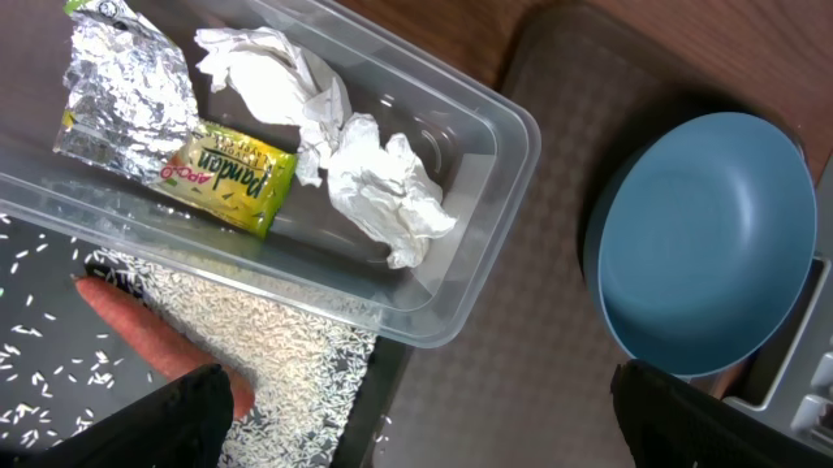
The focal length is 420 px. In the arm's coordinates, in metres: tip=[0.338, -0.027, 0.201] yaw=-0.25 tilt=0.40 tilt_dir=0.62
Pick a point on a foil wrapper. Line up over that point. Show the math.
Foil wrapper: at (132, 118)
Where the gripper would land: (340, 238)
Gap right in the image ~ -0.117 m
Gap up in the image ~ 0.075 m
Image right, in the arm's axes = (cos(yaw), sin(yaw)) = (cos(-0.25), sin(-0.25)) = (0.969, -0.247)
Image up, in the arm's axes = (-sin(yaw), cos(yaw)) = (0.247, 0.969)
Move = gap right * image right + gap up * image up = -0.117 * (0.969, -0.247) + 0.075 * (0.247, 0.969) = (-0.095, 0.102) m
New position = tip + move = (0.338, -0.027) + (-0.095, 0.102) = (0.243, 0.075) m
Length of the move = sqrt((-0.095)**2 + 0.102**2) = 0.139 m
Lined up before the move (within 0.02 m)? 0.139 >= 0.02, so no
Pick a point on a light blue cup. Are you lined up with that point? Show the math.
Light blue cup: at (700, 239)
Where the gripper would land: (340, 238)
Gap right in the image ~ 0.308 m
Gap up in the image ~ -0.011 m
Image right, in the arm's axes = (cos(yaw), sin(yaw)) = (cos(-0.25), sin(-0.25)) = (0.969, -0.247)
Image up, in the arm's axes = (-sin(yaw), cos(yaw)) = (0.247, 0.969)
Move = gap right * image right + gap up * image up = 0.308 * (0.969, -0.247) + (-0.011) * (0.247, 0.969) = (0.296, -0.087) m
New position = tip + move = (0.338, -0.027) + (0.296, -0.087) = (0.634, -0.114) m
Length of the move = sqrt(0.296**2 + (-0.087)**2) = 0.309 m
Lined up (within 0.02 m)? 0.309 >= 0.02, so no
